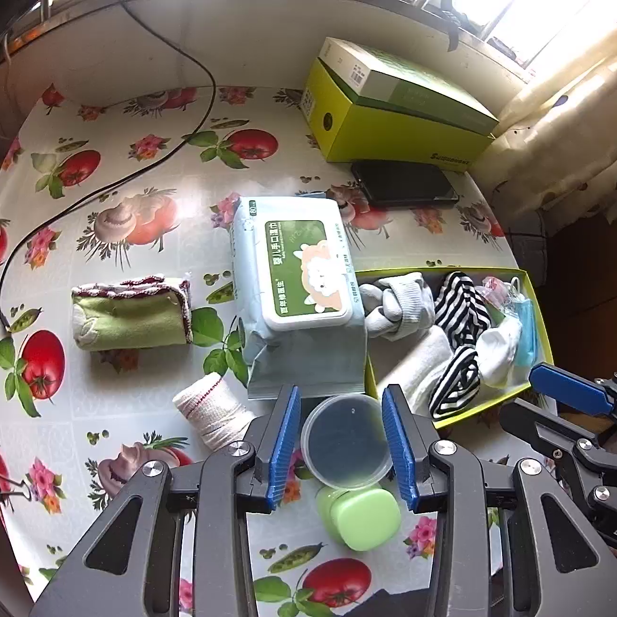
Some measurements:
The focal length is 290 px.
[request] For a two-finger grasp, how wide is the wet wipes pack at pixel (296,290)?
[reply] 9.4 cm.
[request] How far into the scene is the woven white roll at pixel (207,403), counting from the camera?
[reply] 18.0 cm.
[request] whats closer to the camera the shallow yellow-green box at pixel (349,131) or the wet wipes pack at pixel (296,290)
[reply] The wet wipes pack.
